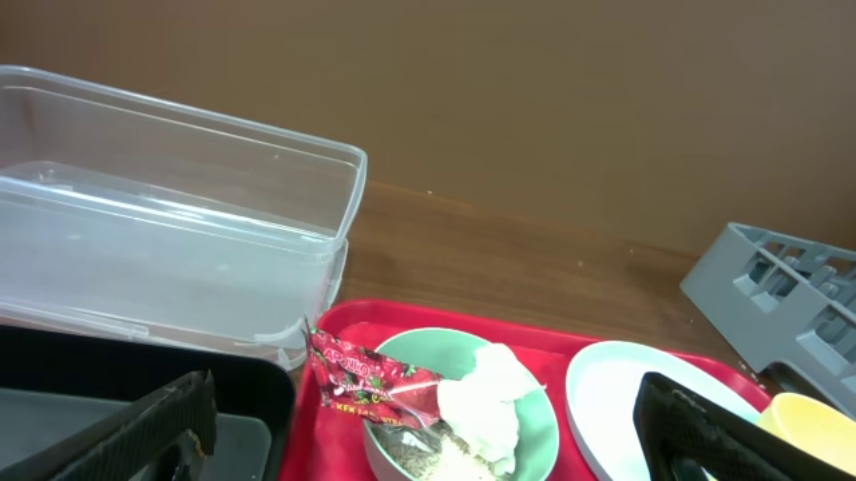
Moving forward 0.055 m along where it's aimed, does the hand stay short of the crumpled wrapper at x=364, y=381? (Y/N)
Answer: Y
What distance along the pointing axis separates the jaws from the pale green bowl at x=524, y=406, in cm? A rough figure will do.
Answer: Approx. 13 cm.
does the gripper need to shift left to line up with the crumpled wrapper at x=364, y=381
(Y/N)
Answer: Y
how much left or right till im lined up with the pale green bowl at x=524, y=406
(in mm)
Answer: Should be 63 mm right.
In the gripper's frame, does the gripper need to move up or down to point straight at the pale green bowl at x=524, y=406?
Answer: You'd move down.
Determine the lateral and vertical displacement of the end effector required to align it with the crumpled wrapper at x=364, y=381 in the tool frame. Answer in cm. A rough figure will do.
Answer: Go 4 cm left and 10 cm down.
